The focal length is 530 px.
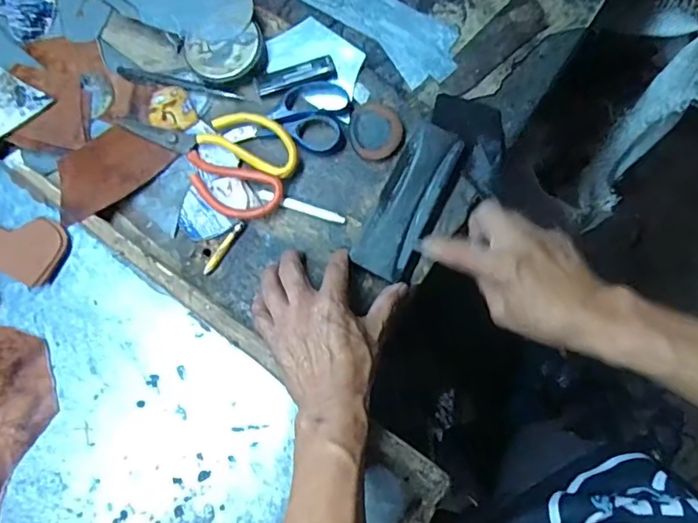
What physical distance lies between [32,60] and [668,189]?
1.438m

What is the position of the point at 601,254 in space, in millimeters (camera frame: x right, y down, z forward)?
(684, -18, 1400)

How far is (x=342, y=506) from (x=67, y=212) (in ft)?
1.200

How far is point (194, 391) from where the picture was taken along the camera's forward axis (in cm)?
45.8

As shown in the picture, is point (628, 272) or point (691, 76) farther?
point (628, 272)

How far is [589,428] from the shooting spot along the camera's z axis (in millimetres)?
1262

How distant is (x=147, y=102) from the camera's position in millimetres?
532

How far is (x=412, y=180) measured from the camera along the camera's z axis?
489mm

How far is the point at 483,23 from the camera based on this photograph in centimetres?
54.5

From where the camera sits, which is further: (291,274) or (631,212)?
(631,212)

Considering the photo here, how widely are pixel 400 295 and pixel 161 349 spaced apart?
0.706 ft

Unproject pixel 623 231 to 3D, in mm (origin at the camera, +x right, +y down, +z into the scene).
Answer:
(736, -82, 1383)

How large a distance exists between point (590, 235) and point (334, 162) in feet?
3.706

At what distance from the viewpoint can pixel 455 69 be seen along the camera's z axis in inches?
21.07

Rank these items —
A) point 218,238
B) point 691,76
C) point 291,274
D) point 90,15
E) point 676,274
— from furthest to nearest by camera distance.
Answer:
point 676,274, point 691,76, point 90,15, point 218,238, point 291,274

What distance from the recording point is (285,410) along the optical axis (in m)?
0.445

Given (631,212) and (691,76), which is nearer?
(691,76)

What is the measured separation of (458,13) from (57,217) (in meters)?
0.446

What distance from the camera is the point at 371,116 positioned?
0.503m

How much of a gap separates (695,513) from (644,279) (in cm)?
111.6

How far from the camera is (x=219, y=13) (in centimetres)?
52.6

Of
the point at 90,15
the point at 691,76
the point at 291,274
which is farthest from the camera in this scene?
the point at 691,76

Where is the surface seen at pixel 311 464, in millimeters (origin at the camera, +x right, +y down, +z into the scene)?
(-26, 138, 359)
